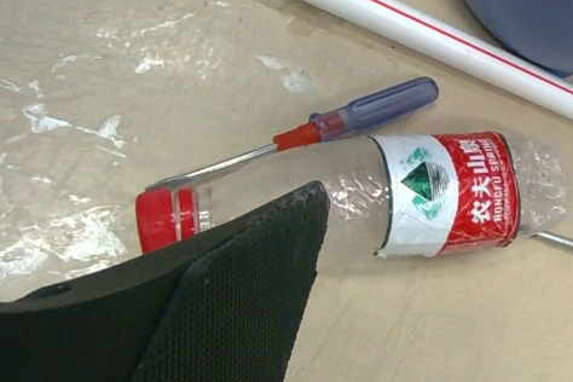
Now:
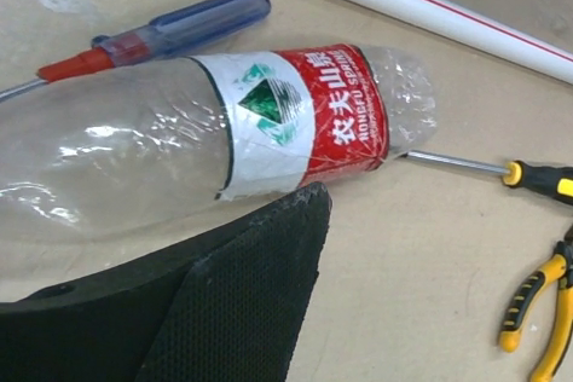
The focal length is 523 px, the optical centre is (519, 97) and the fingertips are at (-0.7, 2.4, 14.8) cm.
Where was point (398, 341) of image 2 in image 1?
out of view
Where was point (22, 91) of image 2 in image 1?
[262, 152]
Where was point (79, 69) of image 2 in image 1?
[298, 139]
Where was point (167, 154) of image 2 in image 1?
[345, 216]
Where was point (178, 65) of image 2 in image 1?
[362, 144]
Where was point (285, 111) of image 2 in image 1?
[436, 191]
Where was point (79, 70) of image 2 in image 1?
[298, 140]
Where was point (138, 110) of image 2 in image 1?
[331, 179]
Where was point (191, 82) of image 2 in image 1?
[370, 160]
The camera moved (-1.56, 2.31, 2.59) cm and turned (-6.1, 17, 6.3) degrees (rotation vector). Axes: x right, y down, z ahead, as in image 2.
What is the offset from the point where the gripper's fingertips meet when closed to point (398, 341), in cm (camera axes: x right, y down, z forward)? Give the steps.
Match in image 1: out of view, so can't triangulate
Depth by eye ≈ 29.8 cm
Right of the camera = (x − centre x) × depth ÷ focal length = (398 − 519) × 29.8 ÷ 523 = -6.9 cm
Down from the camera = (y − centre y) × depth ÷ focal length = (341 − 97) × 29.8 ÷ 523 = 13.9 cm
From the fingertips = (right, down, depth) − fingertips = (-6.9, 13.9, 29.8) − (-0.7, 2.4, 14.8) = (-6.2, 11.5, 15.0) cm
Between the fingers? no
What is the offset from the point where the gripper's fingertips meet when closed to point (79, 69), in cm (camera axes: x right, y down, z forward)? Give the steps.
Match in image 1: (298, 139)
Lens distortion: small
Corrected for the turn = (298, 139) rotated by (6.1, -17, -6.3) degrees = (89, 124)
Shift in y = 124 − 69 = 55 px
Pixels from centre = 124 − 97 = 27 px
Depth = (focal length × move down − pixels from centre × move ahead) ÷ shift = (523 × 2.31 − 27 × 2.59) ÷ 55 = (1208.13 − 69.93) ÷ 55 = 1138.2 ÷ 55 = 20.7 cm
Right of the camera ≈ -17.7 cm
Down from the camera ≈ -1.1 cm
From the fingertips = (right, down, depth) − fingertips = (-17.7, -1.1, 20.7) − (-0.7, 2.4, 14.8) = (-17.0, -3.5, 5.9) cm
Between the fingers? no
